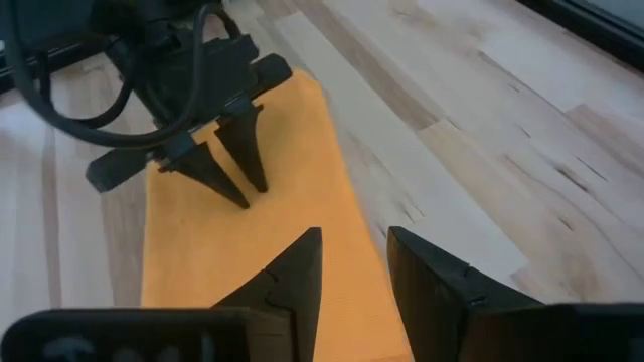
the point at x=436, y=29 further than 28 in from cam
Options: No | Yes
No
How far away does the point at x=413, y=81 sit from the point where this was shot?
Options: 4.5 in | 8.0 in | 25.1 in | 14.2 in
14.2 in
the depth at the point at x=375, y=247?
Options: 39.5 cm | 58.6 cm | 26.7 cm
26.7 cm
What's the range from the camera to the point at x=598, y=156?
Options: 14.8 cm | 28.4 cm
28.4 cm
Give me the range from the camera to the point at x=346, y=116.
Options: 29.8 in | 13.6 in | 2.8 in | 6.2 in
13.6 in
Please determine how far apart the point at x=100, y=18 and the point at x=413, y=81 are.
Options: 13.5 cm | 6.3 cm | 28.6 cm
28.6 cm
